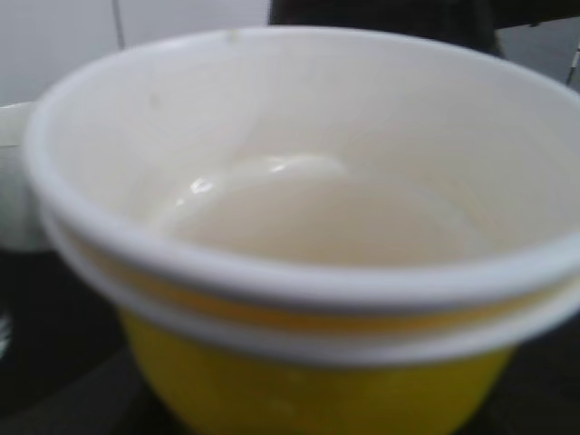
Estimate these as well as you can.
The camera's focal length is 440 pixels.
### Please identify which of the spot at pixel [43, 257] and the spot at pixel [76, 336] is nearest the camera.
The spot at pixel [76, 336].

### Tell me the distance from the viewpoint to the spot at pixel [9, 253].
Roughly 323 millimeters.

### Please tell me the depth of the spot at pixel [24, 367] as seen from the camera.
Roughly 251 millimeters.

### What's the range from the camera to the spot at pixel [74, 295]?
Roughly 295 millimeters.

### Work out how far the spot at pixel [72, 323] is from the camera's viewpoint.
Roughly 278 millimeters.

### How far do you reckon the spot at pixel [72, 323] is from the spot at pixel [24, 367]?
Roughly 35 millimeters.

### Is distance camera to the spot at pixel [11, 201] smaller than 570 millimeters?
Yes.

